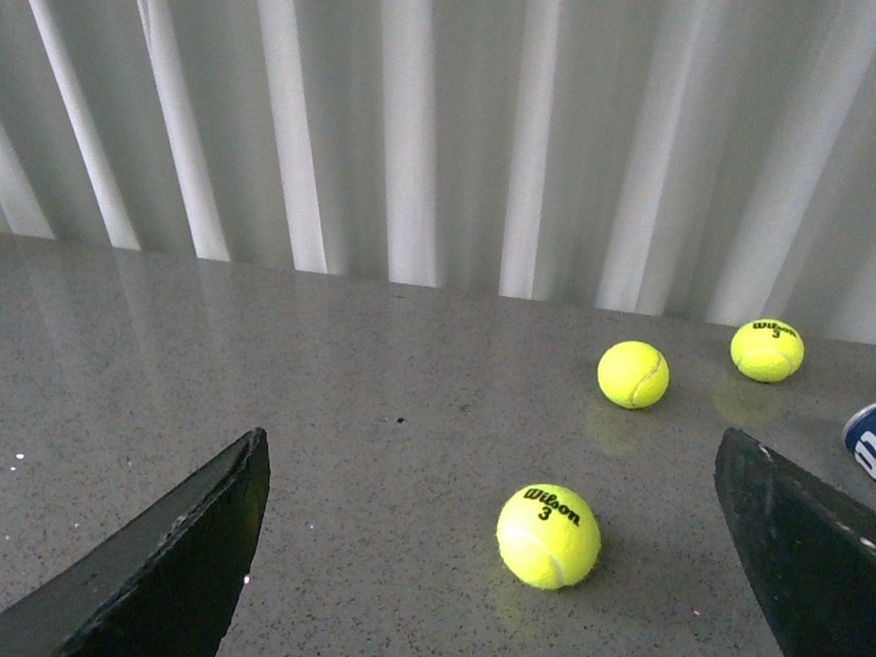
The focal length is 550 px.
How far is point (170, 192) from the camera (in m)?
0.783
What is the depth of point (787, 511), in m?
0.081
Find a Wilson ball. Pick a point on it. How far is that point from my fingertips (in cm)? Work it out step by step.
Where the fingertips would meet: pixel (485, 451), depth: about 10.2 cm
Wilson ball: pixel (548, 535), depth: about 35.1 cm
Forward = object depth - fingertip depth = 35.1 - 10.2 = 24.9 cm
Right of the fingertips: about 6.3 cm
Down from the fingertips: about 10.7 cm
Total distance = sqrt(forward^2 + right^2 + down^2) = sqrt(24.9^2 + 6.3^2 + 10.7^2) = 27.8 cm
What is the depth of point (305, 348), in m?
0.622
